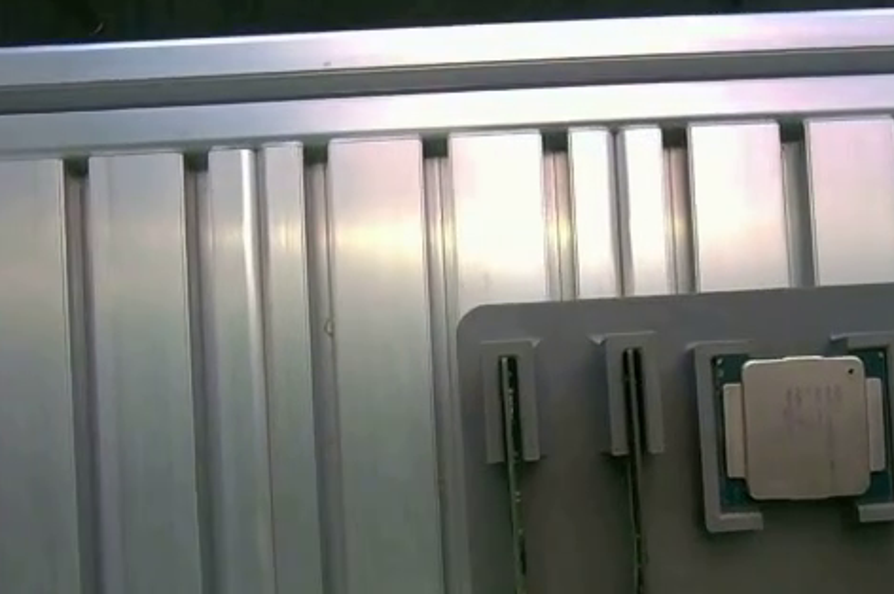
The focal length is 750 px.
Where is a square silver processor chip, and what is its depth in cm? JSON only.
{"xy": [802, 401], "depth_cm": 22.6}
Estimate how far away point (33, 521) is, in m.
0.242
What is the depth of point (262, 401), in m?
0.245
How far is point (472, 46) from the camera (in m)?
0.248
